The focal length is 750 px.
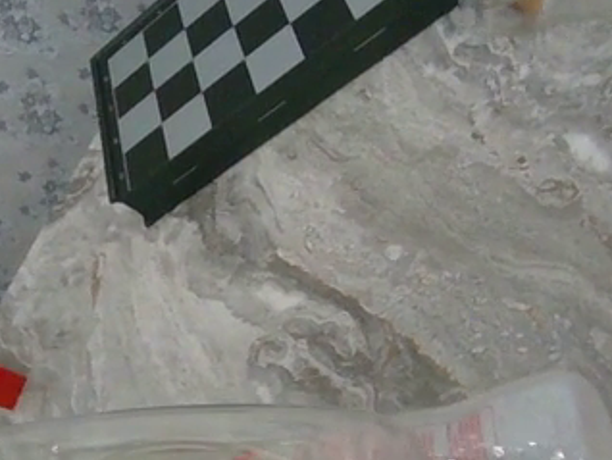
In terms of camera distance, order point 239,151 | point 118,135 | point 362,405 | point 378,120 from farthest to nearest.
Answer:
point 118,135
point 239,151
point 378,120
point 362,405

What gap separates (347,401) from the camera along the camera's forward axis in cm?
42.1

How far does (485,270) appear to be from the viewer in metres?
0.414

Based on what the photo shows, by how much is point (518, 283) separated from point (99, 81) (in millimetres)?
408

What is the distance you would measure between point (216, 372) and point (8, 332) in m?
0.252

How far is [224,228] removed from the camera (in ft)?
1.768

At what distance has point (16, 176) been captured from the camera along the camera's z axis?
701mm

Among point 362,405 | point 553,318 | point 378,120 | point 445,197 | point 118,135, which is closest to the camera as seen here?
point 553,318

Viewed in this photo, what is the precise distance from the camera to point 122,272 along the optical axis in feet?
1.904

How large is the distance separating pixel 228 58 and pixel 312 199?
130 millimetres

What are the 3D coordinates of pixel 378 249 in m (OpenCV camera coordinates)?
(0.042, 0.012, 0.458)

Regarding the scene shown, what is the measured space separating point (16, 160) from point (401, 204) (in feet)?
1.342

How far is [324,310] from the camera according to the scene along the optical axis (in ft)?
1.503

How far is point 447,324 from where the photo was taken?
0.411m

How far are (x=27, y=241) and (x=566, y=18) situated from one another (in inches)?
20.37

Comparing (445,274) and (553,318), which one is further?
(445,274)

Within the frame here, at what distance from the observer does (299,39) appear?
52.0 centimetres

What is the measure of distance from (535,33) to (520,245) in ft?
0.448

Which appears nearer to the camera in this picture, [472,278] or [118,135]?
[472,278]

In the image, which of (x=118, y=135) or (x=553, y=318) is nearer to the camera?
(x=553, y=318)

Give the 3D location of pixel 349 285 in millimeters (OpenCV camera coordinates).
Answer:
(25, 34, 457)

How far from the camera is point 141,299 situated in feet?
1.816

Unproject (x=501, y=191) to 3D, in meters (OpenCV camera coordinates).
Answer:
(0.106, -0.020, 0.431)
